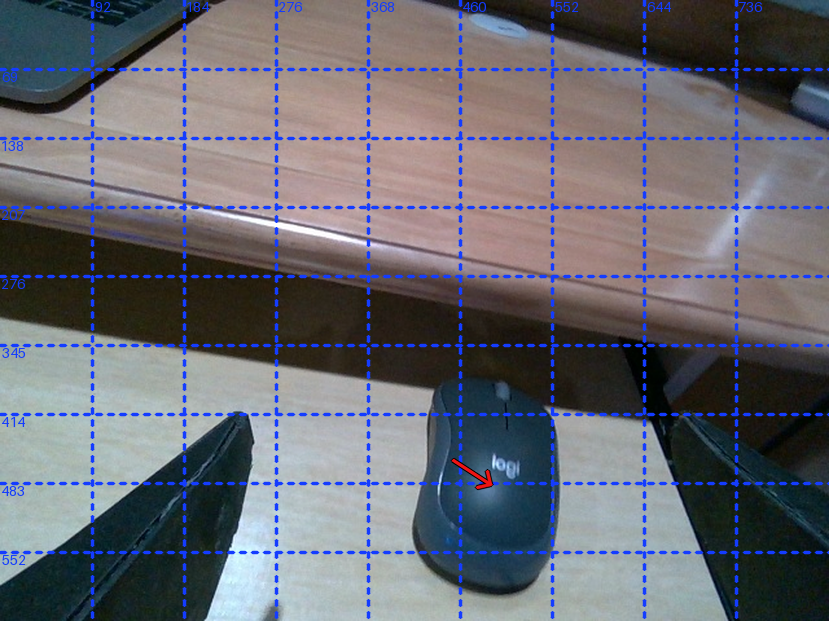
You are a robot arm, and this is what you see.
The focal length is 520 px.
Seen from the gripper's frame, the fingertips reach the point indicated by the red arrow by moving 1 in to the right, 3 in down and 2 in forward.
